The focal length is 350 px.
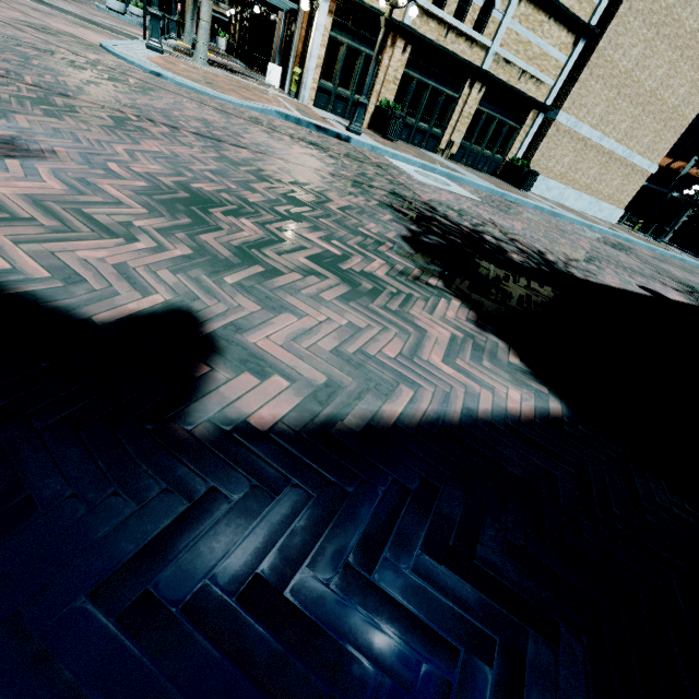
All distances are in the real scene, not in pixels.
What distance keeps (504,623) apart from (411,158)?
1096 cm

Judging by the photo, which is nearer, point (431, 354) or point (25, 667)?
point (25, 667)

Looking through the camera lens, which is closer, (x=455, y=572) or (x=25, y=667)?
(x=25, y=667)

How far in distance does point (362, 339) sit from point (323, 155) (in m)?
5.58

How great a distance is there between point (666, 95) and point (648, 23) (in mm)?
4284

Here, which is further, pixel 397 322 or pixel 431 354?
pixel 397 322

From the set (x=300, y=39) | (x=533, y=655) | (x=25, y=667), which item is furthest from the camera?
(x=300, y=39)

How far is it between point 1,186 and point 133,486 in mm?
2100

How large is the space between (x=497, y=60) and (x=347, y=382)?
732 inches

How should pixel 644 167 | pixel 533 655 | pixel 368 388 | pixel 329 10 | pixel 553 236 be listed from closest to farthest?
pixel 533 655 < pixel 368 388 < pixel 553 236 < pixel 329 10 < pixel 644 167

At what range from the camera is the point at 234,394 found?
133 cm

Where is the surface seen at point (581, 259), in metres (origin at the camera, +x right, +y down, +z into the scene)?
(4.58, -1.78, 6.90)

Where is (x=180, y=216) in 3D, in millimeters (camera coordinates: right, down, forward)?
(-1152, -906, 2387)

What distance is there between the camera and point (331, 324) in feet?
6.38

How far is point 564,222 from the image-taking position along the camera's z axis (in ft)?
40.3

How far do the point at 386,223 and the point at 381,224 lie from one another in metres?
0.13

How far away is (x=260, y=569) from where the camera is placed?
0.91 metres

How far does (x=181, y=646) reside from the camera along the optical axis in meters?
0.75

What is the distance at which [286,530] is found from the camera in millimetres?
1006

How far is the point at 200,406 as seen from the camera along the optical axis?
1238mm

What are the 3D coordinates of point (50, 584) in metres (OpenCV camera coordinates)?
(-0.65, 0.51, 0.76)

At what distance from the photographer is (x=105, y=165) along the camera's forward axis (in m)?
2.66

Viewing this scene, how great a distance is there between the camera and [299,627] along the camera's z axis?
84 centimetres
